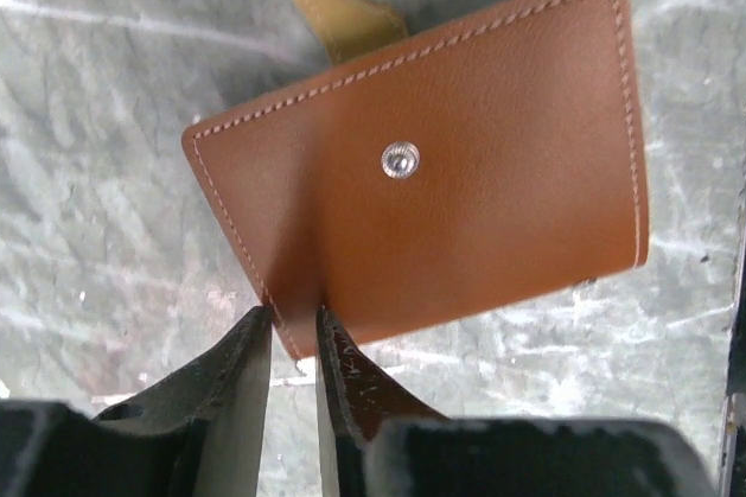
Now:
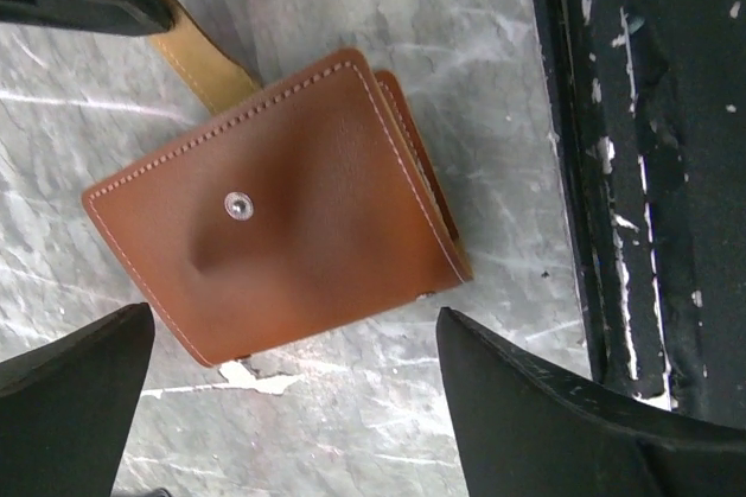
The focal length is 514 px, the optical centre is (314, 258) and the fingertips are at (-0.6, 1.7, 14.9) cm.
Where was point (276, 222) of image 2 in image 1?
[445, 183]
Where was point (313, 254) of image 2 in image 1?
[482, 226]
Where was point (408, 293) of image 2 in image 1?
[570, 278]
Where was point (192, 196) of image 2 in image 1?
[338, 144]
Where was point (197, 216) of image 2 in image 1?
[339, 170]
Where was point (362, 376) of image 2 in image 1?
[474, 367]
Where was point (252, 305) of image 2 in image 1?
[385, 286]
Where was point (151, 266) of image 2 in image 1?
[260, 232]
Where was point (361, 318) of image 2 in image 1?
[503, 305]
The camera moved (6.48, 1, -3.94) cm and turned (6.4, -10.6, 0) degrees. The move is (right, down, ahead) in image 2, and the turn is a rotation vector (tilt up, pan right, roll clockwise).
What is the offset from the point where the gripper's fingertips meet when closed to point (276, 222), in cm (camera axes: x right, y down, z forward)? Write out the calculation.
Same point in image 1: (445, 183)
Lens distortion: small
Corrected for the turn = (445, 183) rotated by (-6.4, 10.6, 0) degrees = (551, 238)
Disparity in x = 551 - 276 = 275 px
Pixels from centre = 551 - 314 = 237 px
Depth = (focal length * move right - pixels from centre * move ahead) / disparity = (514 * 6.48 - 237 * (-3.94)) / 275 = (3330.72 - (-933.78)) / 275 = 4264.5 / 275 = 15.5 cm
Right of the camera = (x - centre x) * depth / focal length = (276 - 314) * 15.5 / 514 = -1.1 cm
Down from the camera = (y - centre y) * depth / focal length = (222 - 258) * 15.5 / 514 = -1.1 cm
From the fingertips = (right, down, depth) - fingertips = (-1.1, -1.1, 15.5) - (-0.6, 1.7, 14.9) = (-0.5, -2.8, 0.6) cm
Between the fingers? no
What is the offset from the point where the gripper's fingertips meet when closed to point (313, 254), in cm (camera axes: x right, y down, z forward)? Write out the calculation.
Same point in image 1: (482, 226)
Lens distortion: small
Corrected for the turn = (482, 226) rotated by (-6.4, 10.6, 0) degrees = (595, 283)
Disparity in x = 595 - 313 = 282 px
Pixels from centre = 595 - 314 = 281 px
Depth = (focal length * move right - pixels from centre * move ahead) / disparity = (514 * 6.48 - 281 * (-3.94)) / 282 = (3330.72 - (-1107.14)) / 282 = 4437.86 / 282 = 15.7 cm
Right of the camera = (x - centre x) * depth / focal length = (313 - 314) * 15.7 / 514 = 0.0 cm
Down from the camera = (y - centre y) * depth / focal length = (254 - 258) * 15.7 / 514 = -0.1 cm
From the fingertips = (right, down, depth) - fingertips = (0.0, -0.1, 15.7) - (-0.6, 1.7, 14.9) = (0.6, -1.8, 0.8) cm
Between the fingers? no
